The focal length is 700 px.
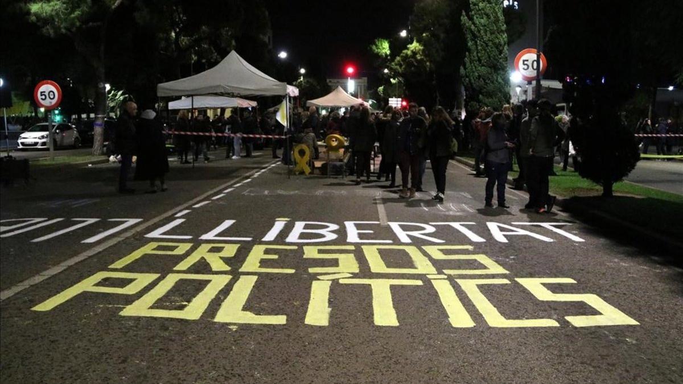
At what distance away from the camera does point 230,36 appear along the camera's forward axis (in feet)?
122

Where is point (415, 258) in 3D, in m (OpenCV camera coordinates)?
(0.84, 0.76, 7.97)

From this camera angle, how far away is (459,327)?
5.31 m

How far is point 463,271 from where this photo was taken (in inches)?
287

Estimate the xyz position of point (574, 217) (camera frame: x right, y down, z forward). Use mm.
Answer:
(3890, 427, 11727)

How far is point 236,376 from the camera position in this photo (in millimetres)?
4320

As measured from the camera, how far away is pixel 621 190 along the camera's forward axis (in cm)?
1492

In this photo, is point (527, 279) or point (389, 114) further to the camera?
point (389, 114)

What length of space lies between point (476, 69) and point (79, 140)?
75.3 feet

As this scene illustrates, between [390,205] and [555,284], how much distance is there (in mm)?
6378

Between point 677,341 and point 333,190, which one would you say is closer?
point 677,341

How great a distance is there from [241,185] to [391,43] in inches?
2343

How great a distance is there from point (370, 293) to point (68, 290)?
9.09ft

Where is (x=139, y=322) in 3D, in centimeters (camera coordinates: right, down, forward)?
(-157, 101, 545)

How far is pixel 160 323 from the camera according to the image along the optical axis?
5.42 m

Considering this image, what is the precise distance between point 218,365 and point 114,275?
3.00 m

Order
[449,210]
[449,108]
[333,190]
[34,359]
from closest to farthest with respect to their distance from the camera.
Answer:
1. [34,359]
2. [449,210]
3. [333,190]
4. [449,108]

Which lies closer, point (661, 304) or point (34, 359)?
point (34, 359)

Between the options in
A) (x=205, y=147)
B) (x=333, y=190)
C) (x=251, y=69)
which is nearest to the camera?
(x=333, y=190)

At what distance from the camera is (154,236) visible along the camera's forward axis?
945 cm

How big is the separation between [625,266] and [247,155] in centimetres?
2311

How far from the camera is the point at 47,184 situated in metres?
17.4

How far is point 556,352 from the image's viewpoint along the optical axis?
476 centimetres
